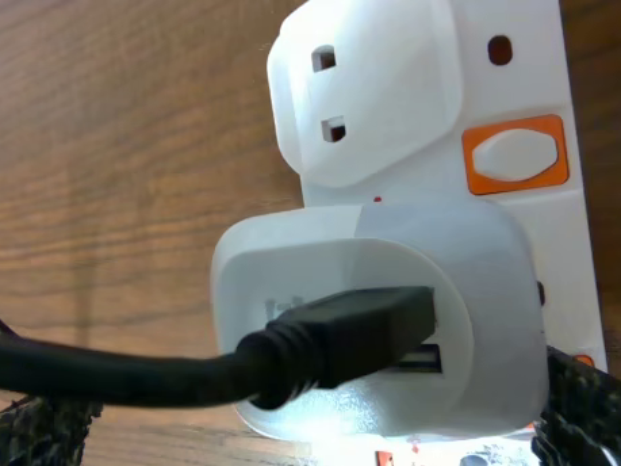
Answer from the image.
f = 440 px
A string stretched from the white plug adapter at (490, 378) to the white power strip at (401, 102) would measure 0.063 metres.
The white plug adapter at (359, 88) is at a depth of 0.107 metres.
